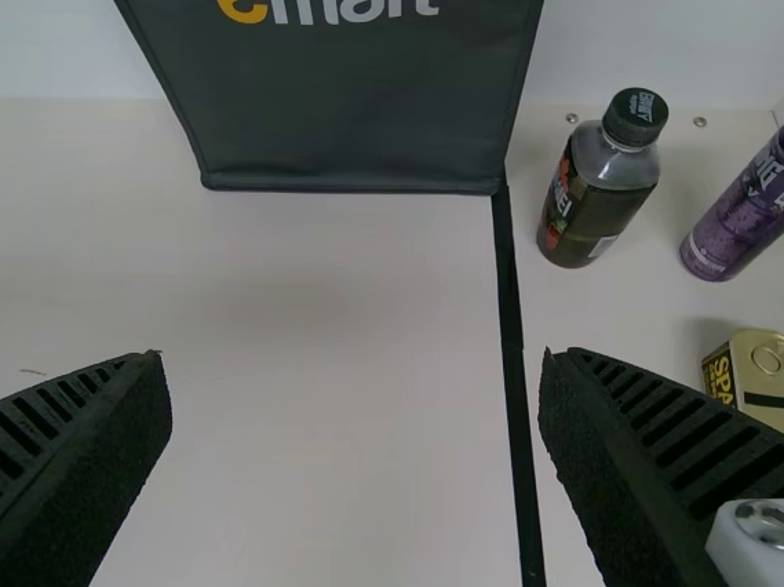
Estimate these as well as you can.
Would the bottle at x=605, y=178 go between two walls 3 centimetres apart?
No
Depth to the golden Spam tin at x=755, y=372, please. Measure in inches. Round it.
16 inches, roughly.
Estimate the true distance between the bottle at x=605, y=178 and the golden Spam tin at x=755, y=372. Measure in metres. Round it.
Around 0.19 metres, point to point.
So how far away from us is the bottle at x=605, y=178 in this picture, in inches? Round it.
It's roughly 16 inches from the lens.
